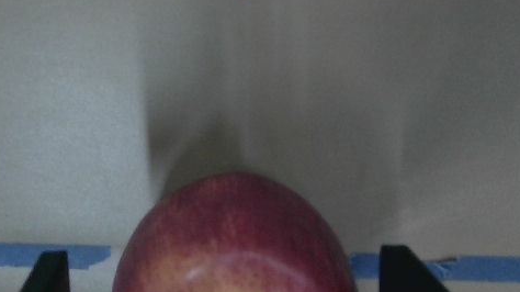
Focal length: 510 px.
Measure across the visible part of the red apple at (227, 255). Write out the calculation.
True size ≈ 6.6 cm
Edge pixels: (122, 255), (345, 255)
Size in pixels = 345 - 122 = 223 px
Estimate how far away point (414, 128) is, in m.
0.173
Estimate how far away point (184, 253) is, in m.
0.132
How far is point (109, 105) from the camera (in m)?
0.182
